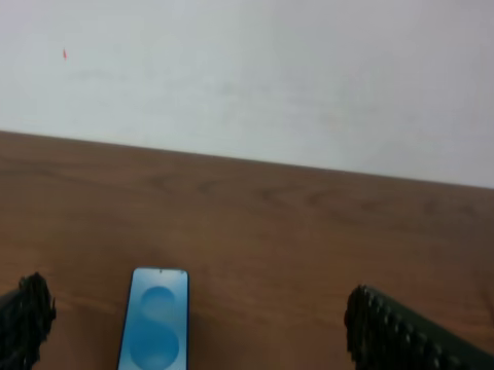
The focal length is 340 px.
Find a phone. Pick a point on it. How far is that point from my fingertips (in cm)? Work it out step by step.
Where the fingertips would meet: pixel (195, 303), depth ≈ 9.5 cm
Phone: pixel (153, 338), depth ≈ 37.6 cm
Ahead = object depth − fingertip depth = 37.6 − 9.5 = 28.1 cm
Right of the fingertips ≈ -5.0 cm
Down from the fingertips ≈ 14.0 cm
Distance = √(ahead² + right² + down²) = √(28.1² + (-5.0)² + 14.0²) = 31.8 cm
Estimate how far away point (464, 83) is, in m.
0.583
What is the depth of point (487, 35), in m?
0.530
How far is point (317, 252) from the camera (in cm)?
51.6
